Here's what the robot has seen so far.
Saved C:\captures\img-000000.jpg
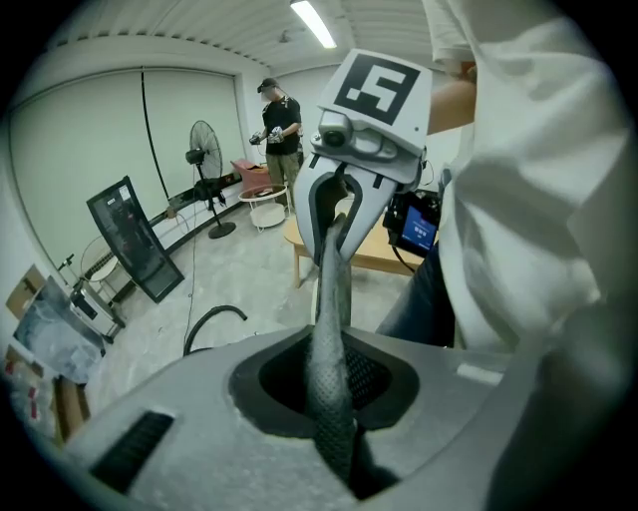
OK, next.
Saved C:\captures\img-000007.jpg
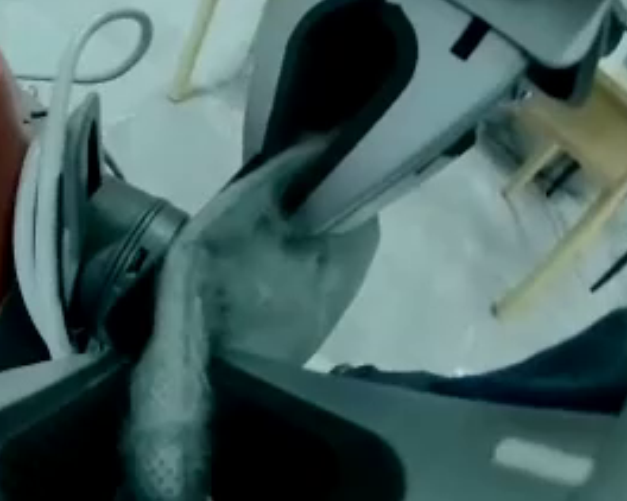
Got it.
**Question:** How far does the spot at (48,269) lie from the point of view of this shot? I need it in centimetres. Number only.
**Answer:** 8.9

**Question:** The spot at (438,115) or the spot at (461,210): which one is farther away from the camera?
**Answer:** spot at (461,210)

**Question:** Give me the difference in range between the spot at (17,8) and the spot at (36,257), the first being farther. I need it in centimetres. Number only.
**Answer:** 62.8

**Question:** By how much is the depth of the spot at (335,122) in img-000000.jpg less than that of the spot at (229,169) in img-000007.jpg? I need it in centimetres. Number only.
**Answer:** 62.4

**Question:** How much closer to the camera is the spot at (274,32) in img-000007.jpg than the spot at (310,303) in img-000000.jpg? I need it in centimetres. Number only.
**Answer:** 92.7

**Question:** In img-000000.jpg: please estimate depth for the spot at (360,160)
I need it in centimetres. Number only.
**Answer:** 12.3

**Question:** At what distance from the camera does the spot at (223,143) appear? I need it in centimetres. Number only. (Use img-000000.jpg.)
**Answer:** 222.6

